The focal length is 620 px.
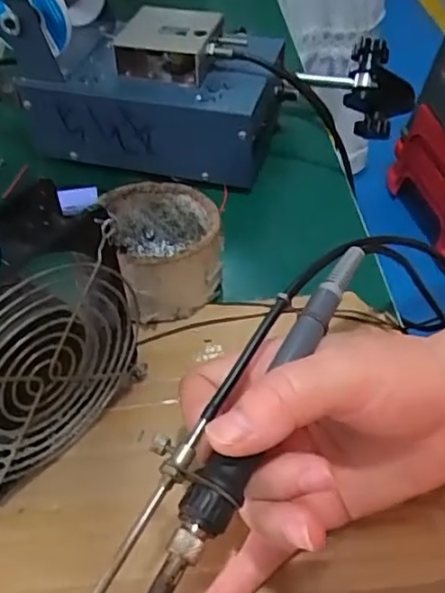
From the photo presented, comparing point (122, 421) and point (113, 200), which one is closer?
point (122, 421)

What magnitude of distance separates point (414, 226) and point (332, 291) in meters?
1.462

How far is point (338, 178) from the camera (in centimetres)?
49.5

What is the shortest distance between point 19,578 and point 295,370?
0.159 meters

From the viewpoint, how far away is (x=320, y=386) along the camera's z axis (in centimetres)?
24.0

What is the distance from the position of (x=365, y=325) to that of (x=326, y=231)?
16.0 cm

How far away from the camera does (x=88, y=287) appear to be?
0.899 ft

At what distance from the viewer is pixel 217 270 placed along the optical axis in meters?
0.394

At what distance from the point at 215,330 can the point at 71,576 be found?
0.508ft

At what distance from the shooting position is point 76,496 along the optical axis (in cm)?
30.6

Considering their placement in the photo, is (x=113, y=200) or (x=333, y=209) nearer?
(x=113, y=200)

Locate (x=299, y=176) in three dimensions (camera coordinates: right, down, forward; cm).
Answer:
(6.1, -9.5, 48.9)

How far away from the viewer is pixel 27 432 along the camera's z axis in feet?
0.959

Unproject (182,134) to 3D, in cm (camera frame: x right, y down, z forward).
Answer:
(-2.9, -11.8, 44.8)

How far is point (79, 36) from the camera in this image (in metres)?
0.500

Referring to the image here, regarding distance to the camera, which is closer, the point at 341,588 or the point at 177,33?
the point at 341,588

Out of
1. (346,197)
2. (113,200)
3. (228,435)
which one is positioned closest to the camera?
(228,435)

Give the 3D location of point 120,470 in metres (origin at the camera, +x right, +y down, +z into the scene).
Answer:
(-0.051, 0.088, 0.314)

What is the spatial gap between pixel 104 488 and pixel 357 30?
44.90 inches

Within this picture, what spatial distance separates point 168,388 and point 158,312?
50 millimetres

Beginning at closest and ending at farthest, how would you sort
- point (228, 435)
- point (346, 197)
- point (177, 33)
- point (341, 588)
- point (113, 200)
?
point (228, 435), point (341, 588), point (113, 200), point (177, 33), point (346, 197)

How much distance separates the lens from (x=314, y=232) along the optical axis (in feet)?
1.703

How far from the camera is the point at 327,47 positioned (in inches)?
47.30
